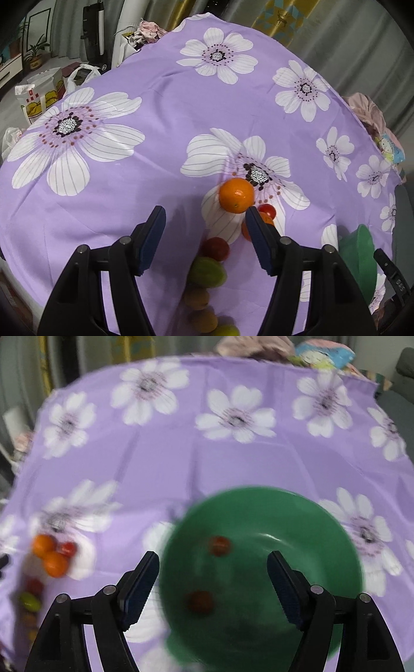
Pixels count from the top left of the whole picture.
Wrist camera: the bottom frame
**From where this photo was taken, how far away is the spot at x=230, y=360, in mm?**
approximately 397 mm

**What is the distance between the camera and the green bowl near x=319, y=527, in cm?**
approximately 18.8 cm

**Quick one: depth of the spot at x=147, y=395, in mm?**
approximately 452 mm

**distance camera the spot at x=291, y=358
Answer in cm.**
approximately 39.3 cm

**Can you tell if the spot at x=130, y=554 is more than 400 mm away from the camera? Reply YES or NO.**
NO

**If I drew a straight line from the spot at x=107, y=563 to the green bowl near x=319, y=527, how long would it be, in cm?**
approximately 28.5 cm

